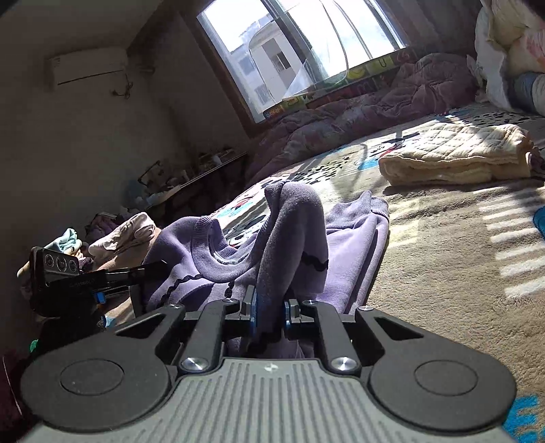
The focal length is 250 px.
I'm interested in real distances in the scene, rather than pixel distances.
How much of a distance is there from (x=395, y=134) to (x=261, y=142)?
3.505 feet

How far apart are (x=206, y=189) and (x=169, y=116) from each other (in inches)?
34.16

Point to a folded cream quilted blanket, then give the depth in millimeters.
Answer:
[453,157], 289 millimeters

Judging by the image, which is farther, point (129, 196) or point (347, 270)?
point (129, 196)

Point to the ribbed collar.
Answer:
(211, 258)

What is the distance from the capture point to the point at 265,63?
5.426ft

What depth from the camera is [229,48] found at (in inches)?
67.77

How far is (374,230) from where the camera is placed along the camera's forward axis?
10.19 inches

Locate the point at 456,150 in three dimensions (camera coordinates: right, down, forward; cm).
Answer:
(28.4, -12.1, 29.3)

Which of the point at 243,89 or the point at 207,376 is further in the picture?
the point at 243,89

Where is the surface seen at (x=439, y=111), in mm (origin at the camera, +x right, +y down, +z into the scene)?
(791, -551, 884)

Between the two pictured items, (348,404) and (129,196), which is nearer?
(348,404)

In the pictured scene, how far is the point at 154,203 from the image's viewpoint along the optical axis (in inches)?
59.52

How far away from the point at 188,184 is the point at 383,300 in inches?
63.09

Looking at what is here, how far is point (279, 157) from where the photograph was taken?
150.0 cm

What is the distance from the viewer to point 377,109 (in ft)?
3.784

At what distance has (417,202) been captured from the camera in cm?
30.4

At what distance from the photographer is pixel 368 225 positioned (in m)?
0.263

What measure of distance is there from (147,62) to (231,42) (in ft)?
3.413
